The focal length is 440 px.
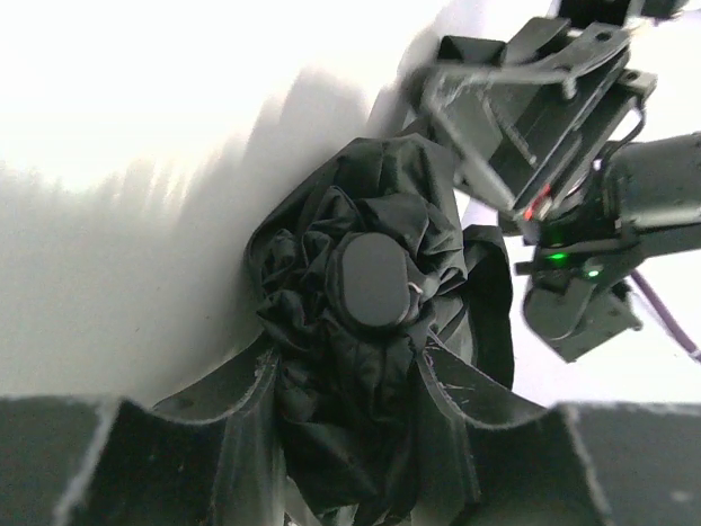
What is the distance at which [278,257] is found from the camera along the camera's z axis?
120 mm

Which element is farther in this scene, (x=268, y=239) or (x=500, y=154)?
(x=500, y=154)

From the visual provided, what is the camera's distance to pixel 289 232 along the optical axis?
0.416ft

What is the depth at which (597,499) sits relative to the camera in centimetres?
3.1

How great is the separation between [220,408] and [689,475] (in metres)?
0.063

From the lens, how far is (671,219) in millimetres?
262

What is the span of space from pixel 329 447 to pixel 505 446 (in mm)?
61

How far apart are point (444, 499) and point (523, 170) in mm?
165

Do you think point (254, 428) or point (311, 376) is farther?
point (311, 376)

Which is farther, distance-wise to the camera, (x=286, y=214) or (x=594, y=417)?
(x=286, y=214)

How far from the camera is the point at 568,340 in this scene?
0.308 meters

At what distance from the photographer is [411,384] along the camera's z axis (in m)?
0.102

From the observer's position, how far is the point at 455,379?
8.8 cm

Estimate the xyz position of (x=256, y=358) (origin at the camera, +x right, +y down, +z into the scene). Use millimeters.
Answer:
(-22, 22, 100)

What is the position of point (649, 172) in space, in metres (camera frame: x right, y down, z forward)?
(0.179, -0.054, 0.258)

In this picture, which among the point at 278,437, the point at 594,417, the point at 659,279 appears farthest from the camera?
the point at 659,279

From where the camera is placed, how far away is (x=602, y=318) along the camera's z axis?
0.294m

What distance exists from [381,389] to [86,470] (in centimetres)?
7.4

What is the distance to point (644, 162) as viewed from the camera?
0.854ft

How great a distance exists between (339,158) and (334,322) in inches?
2.10

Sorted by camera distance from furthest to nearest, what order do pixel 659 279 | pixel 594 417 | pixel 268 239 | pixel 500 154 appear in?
pixel 659 279
pixel 500 154
pixel 268 239
pixel 594 417

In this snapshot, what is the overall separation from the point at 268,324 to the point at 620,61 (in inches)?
8.26

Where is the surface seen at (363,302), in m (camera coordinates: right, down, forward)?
(0.003, 0.009, 0.105)
